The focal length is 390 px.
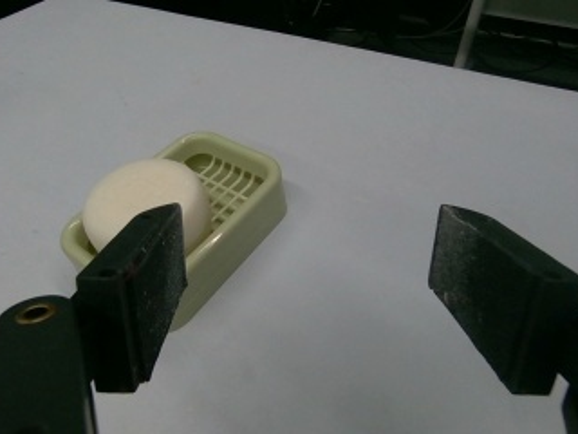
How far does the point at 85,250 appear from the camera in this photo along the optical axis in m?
0.212

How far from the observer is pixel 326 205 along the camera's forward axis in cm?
26.2

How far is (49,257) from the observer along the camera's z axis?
0.804 ft

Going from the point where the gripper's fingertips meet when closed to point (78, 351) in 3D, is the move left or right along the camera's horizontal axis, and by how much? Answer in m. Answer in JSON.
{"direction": "left", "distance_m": 0.036}

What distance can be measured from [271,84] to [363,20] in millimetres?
1439

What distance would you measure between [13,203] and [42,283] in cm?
8.8

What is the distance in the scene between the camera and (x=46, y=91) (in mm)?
386

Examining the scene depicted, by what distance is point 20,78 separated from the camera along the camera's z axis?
1.339ft

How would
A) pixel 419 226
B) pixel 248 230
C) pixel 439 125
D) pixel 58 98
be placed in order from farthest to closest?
pixel 58 98 > pixel 439 125 > pixel 419 226 > pixel 248 230

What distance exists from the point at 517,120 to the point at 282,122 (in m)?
0.184

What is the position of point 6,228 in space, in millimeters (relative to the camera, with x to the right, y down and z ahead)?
(-197, 8, 265)

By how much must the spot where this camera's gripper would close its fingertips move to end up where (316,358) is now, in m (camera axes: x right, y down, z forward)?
(0.009, 0.064, 0.083)

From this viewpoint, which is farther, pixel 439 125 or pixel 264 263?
pixel 439 125

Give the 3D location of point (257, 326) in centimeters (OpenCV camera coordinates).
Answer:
(-1.7, 5.8, 20.8)

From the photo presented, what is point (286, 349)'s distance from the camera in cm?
19.9

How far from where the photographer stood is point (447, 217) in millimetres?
96

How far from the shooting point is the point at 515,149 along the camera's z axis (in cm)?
28.8

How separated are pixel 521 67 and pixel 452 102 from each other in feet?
5.039

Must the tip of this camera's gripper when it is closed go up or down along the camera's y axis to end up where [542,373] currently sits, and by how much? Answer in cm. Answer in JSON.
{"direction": "down", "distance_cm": 2.2}

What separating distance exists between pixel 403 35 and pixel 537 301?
5.892 feet

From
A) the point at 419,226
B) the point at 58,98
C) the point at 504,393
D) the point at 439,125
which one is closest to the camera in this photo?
the point at 504,393

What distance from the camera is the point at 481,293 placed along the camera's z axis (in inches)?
3.30

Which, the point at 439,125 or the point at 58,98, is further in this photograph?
the point at 58,98

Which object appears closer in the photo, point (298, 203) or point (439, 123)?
point (298, 203)

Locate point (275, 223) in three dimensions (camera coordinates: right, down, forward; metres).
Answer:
(-0.009, 0.004, 0.248)

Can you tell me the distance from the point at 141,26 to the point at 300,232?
38.0cm

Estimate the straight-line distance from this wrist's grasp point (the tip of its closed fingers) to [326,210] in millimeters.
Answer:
148
